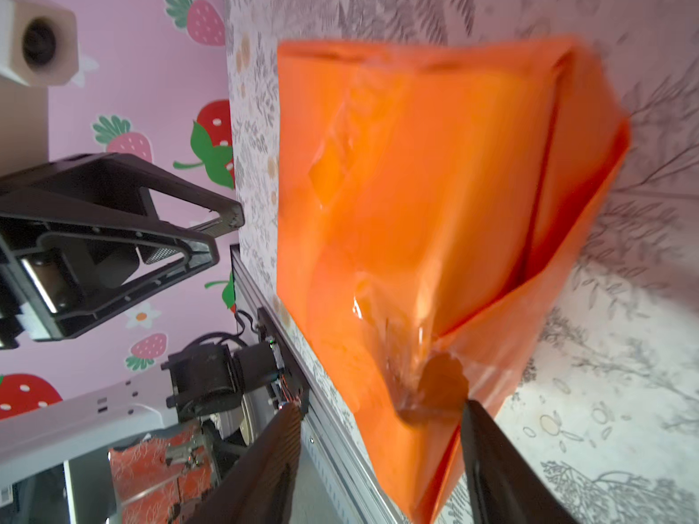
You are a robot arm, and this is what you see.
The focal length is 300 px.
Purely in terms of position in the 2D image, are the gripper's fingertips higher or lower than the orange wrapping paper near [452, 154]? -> Lower.
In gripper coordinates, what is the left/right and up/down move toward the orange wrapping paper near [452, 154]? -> 1.6 cm right, then 7.5 cm up.
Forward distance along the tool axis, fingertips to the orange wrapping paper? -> 1.0 cm.
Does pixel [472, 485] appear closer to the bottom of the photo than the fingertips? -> Yes.
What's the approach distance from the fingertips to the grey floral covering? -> 1.5 cm.
